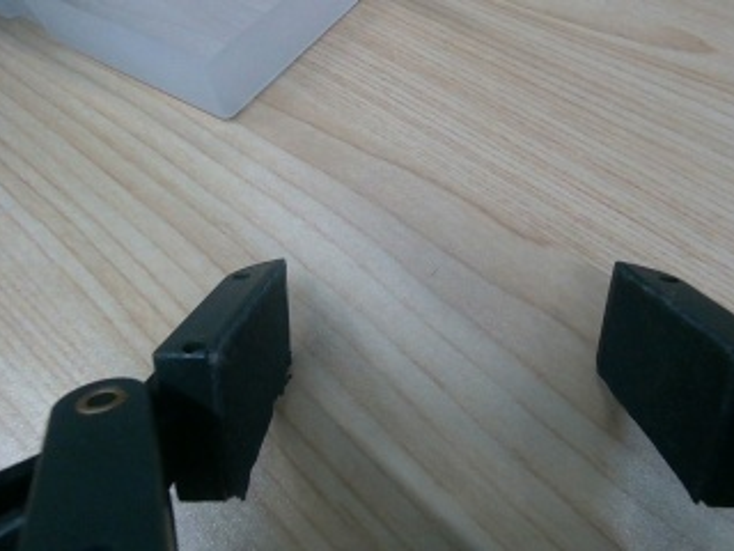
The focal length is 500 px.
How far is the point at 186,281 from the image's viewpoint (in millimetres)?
117

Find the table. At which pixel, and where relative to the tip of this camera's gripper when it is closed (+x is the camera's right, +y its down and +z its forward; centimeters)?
(551, 148), offset (3.4, -4.1, 1.9)

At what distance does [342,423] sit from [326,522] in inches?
0.70

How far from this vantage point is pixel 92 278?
119mm

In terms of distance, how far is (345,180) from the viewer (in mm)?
129

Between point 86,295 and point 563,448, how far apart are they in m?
0.108

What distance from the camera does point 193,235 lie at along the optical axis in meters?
0.123

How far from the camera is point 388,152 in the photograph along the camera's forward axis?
133 mm

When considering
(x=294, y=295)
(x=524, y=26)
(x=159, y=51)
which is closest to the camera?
(x=294, y=295)

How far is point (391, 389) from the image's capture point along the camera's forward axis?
0.333ft

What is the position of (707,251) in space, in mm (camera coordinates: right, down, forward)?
(81, -6, 113)

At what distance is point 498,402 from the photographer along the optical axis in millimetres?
99

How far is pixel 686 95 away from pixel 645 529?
0.119 m

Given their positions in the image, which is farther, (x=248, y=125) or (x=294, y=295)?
(x=248, y=125)

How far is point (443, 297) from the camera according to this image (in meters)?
0.111

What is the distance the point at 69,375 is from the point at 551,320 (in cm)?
10.3

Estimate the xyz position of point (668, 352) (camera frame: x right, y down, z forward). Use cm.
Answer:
(4.4, 1.1, 7.0)

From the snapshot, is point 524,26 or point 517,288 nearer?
point 517,288
